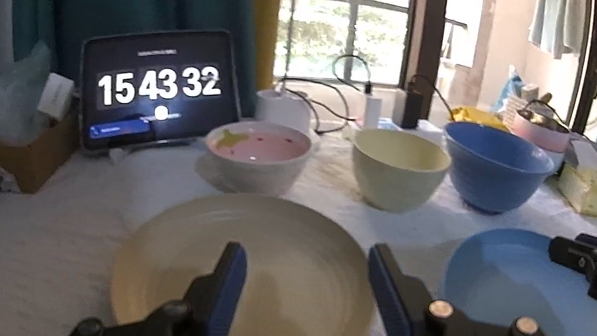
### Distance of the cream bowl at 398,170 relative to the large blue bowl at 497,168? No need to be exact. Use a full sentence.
From the large blue bowl at 497,168 to the cream bowl at 398,170 it is 0.11 m.

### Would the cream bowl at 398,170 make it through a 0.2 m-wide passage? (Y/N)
Y

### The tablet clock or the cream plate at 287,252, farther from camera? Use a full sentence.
Of the tablet clock and the cream plate at 287,252, the camera is farther from the tablet clock.

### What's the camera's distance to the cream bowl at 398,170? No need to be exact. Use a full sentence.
From where the picture was taken, the cream bowl at 398,170 is about 0.29 m away.

